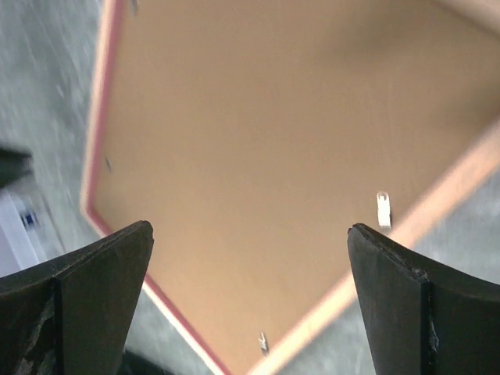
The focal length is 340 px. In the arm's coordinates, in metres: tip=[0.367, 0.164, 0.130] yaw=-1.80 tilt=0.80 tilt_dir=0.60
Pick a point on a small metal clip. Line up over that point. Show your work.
Small metal clip: at (382, 195)
Going straight down, the gripper lands at: (356, 165)
Error right in the picture: about 0.020 m
Error up in the picture: about -0.017 m
Picture right, in the arm's axes = (cos(yaw), sin(yaw)) = (cos(-1.80), sin(-1.80)) = (-0.227, -0.974)
Picture up, in the arm's axes = (-sin(yaw), cos(yaw)) = (0.974, -0.227)
Move = error right * picture right + error up * picture up = 0.020 * (-0.227, -0.974) + (-0.017) * (0.974, -0.227) = (-0.021, -0.016) m
Goal = tip + move = (0.367, 0.164) + (-0.021, -0.016) = (0.346, 0.148) m
Distance to move = sqrt((-0.021)^2 + (-0.016)^2) = 0.026 m
Lined up already (within 0.02 m)? 0.026 >= 0.02, so no
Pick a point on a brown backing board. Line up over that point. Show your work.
Brown backing board: at (251, 197)
Going straight down, the gripper lands at: (356, 165)
Error right in the picture: about -0.090 m
Error up in the picture: about -0.045 m
Picture right, in the arm's axes = (cos(yaw), sin(yaw)) = (cos(-1.80), sin(-1.80)) = (-0.227, -0.974)
Picture up, in the arm's axes = (-sin(yaw), cos(yaw)) = (0.974, -0.227)
Move = error right * picture right + error up * picture up = -0.090 * (-0.227, -0.974) + (-0.045) * (0.974, -0.227) = (-0.023, 0.098) m
Goal = tip + move = (0.367, 0.164) + (-0.023, 0.098) = (0.344, 0.262) m
Distance to move = sqrt((-0.023)^2 + 0.098^2) = 0.101 m
Lined up already (within 0.02 m)? 0.101 >= 0.02, so no
